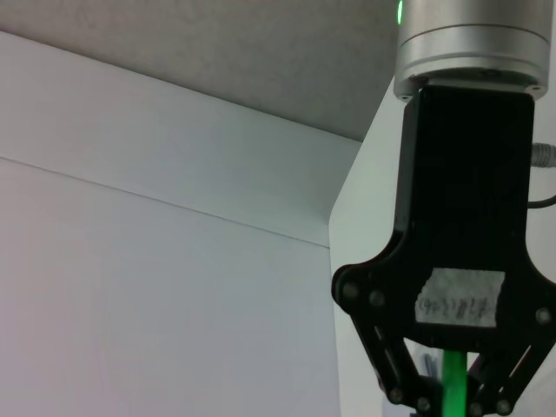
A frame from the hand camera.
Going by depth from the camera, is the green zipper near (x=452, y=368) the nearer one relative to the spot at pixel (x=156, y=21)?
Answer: Yes.
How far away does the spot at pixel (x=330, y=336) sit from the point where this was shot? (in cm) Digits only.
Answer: 68.1
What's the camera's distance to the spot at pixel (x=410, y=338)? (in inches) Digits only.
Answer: 5.4
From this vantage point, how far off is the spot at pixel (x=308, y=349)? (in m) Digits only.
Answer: 0.655
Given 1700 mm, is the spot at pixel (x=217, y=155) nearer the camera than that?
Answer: Yes.
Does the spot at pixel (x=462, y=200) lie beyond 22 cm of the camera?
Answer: No.
